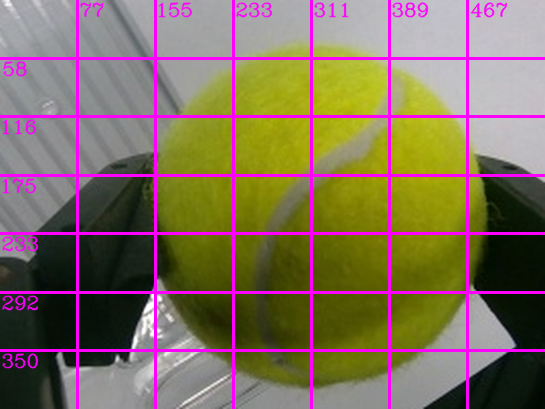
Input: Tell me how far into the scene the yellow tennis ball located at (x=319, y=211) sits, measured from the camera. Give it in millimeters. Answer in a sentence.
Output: The yellow tennis ball located at (x=319, y=211) sits about 59 millimetres away.
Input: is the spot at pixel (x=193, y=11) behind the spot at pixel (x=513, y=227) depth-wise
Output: Yes.
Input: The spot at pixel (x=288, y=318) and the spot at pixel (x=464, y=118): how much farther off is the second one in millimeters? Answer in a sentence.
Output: That's about 169 millimetres.
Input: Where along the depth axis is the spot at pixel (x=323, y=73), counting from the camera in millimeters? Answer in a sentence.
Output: I'd estimate 67 millimetres.
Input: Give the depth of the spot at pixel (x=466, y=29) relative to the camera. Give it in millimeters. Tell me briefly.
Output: Somewhere near 226 millimetres.
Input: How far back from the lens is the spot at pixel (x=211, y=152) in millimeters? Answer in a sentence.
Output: Its depth is about 67 millimetres.
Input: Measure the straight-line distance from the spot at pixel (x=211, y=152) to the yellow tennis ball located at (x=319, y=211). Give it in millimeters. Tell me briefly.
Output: Best guess: 19 millimetres.
